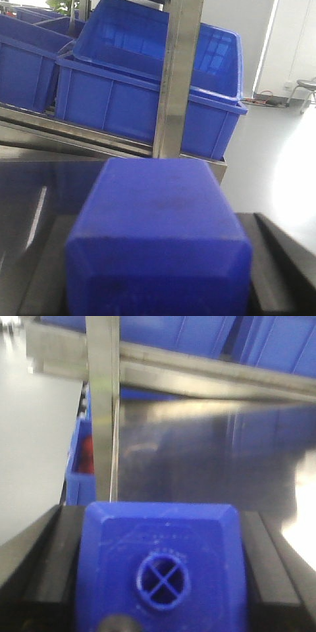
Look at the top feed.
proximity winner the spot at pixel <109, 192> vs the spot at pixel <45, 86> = spot at pixel <109, 192>
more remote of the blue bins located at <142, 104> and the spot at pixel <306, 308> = blue bins located at <142, 104>
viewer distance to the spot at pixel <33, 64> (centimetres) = 83
